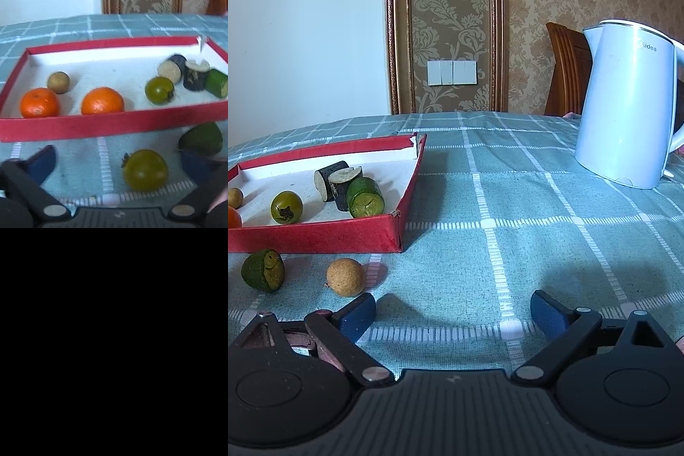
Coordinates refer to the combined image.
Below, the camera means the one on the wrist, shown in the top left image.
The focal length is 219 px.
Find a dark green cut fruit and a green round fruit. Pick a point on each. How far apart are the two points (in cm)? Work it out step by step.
Dark green cut fruit: at (201, 138), depth: about 18.1 cm
Green round fruit: at (158, 91), depth: about 24.3 cm
Gap across the image: about 5.1 cm
Depth gap = 24.3 - 18.1 = 6.2 cm
Total distance = sqrt(gap across the image^2 + depth gap^2) = sqrt(5.1^2 + 6.2^2) = 8.0 cm
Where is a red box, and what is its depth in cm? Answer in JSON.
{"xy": [125, 125], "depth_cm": 20.7}
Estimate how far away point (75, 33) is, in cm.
49.6
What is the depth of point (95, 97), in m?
0.20
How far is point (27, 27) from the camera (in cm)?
56.5
